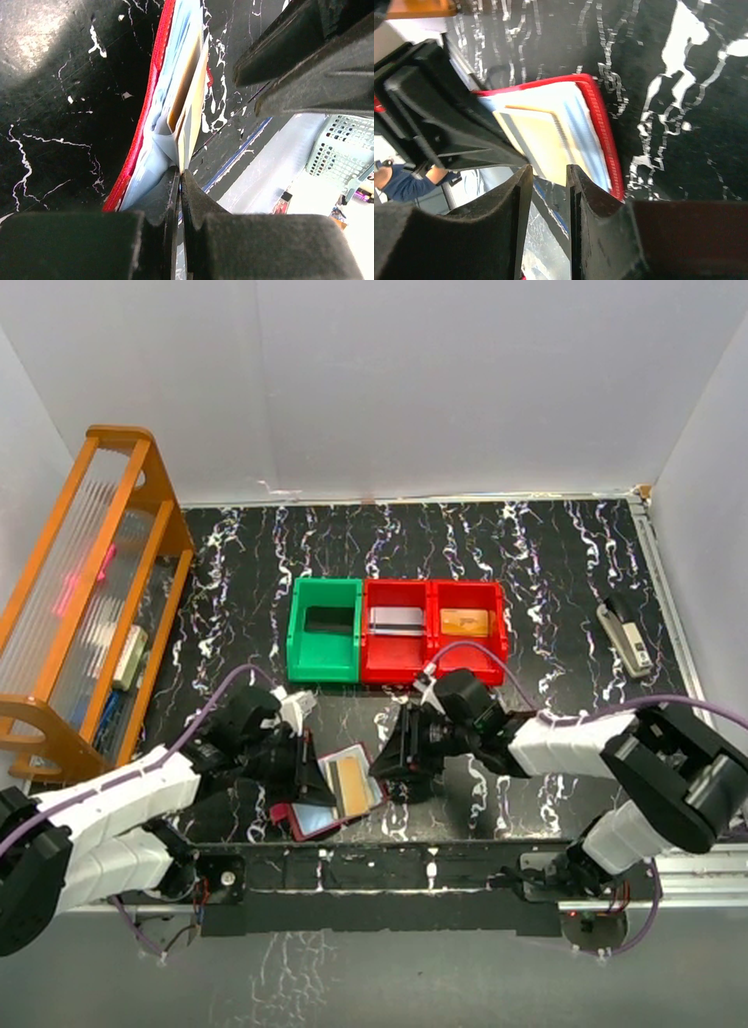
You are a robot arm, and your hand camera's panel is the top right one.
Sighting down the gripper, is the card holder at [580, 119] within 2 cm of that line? No
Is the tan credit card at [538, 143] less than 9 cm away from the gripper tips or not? Yes
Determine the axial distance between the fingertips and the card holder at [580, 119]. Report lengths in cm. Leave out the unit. 2.0
